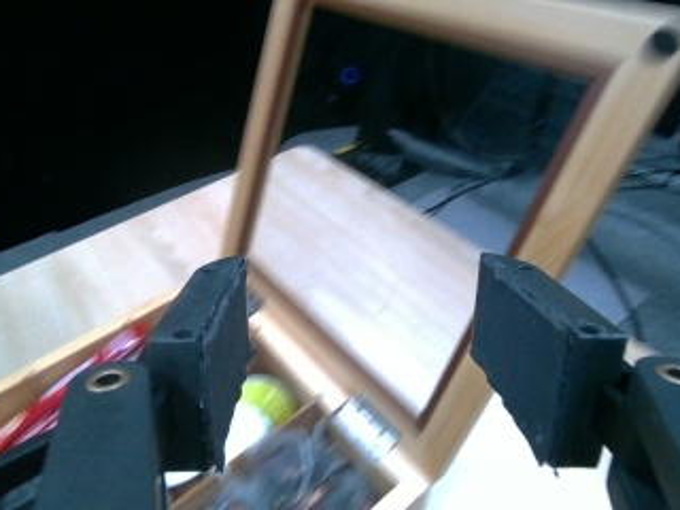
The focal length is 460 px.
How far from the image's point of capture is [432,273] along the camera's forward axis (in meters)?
0.27

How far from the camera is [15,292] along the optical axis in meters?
0.46

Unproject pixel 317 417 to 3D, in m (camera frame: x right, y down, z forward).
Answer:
(-0.014, 0.100, 0.283)

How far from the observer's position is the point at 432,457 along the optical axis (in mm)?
246

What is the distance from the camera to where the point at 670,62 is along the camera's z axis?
16.5cm

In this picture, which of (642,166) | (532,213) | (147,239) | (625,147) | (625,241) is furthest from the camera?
(642,166)

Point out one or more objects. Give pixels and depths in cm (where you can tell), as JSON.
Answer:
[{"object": "dark packets", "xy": [298, 479], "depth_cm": 25.3}, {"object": "lid", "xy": [555, 139]}]

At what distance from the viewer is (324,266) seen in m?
0.31

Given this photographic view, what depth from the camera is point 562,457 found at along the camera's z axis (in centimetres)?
7.5

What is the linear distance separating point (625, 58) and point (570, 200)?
0.178 ft

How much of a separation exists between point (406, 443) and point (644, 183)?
1802 mm

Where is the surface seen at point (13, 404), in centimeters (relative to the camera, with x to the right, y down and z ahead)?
(-21.9, 10.0, 29.9)

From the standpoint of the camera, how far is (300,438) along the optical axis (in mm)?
265

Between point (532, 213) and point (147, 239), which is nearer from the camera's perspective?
point (532, 213)

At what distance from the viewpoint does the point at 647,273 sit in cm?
135.7

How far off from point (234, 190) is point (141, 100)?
1183 mm

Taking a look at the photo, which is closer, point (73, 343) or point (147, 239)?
point (73, 343)

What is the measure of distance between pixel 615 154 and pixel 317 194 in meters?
0.19
